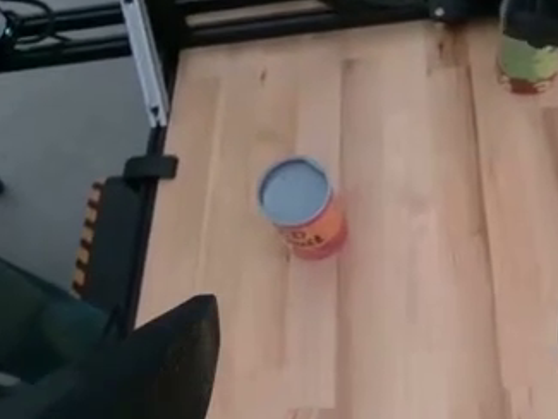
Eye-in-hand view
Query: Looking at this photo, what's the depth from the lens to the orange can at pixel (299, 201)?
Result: 0.461m.
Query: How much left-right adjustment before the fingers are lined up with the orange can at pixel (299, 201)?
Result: Left: 0.050m.
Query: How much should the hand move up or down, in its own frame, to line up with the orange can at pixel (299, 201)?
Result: Down: 0.093m.
